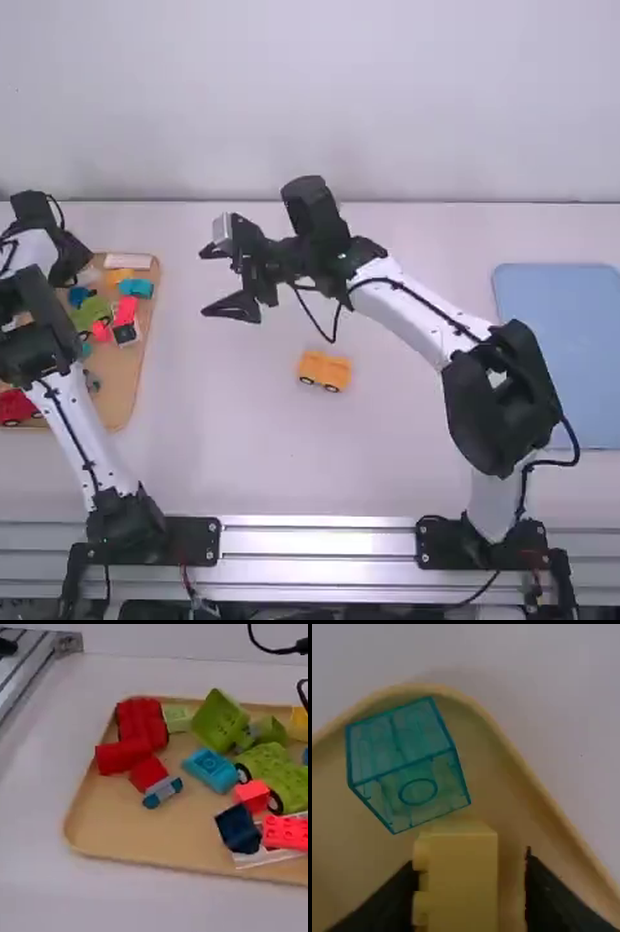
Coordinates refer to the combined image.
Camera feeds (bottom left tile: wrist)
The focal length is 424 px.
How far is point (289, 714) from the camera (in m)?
0.58
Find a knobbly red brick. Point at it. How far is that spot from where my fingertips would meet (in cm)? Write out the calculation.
Where the fingertips would meet: pixel (175, 884), depth ~ 9.5 cm
Knobbly red brick: pixel (295, 833), depth ~ 40.2 cm
Forward = object depth - fingertip depth = 40.2 - 9.5 = 30.7 cm
Right of the fingertips ~ 11.7 cm
Down from the fingertips ~ 6.5 cm
Distance = sqrt(forward**2 + right**2 + down**2) = sqrt(30.7**2 + 11.7**2 + 6.5**2) = 33.5 cm
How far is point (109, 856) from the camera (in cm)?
41.1
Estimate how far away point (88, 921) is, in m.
0.37
